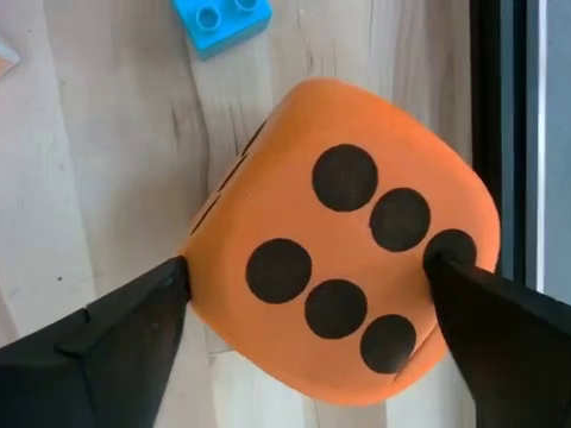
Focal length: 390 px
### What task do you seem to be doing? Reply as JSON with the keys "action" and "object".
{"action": "grasping", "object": "large orange die"}

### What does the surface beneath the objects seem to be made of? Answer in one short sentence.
It seems to be made of pale wood or a wood-look laminate.

### I need to know if the teal brick at (224,20) is closer than 20 cm to the camera. True or false?
true

### Which of the two, the point at (104,233) or the point at (252,260), is further from the camera?
The point at (104,233), I'd say.

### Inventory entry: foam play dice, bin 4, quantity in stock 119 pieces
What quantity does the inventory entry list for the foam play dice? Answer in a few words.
119 pieces

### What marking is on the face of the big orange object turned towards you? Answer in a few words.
Six black dots in two rows

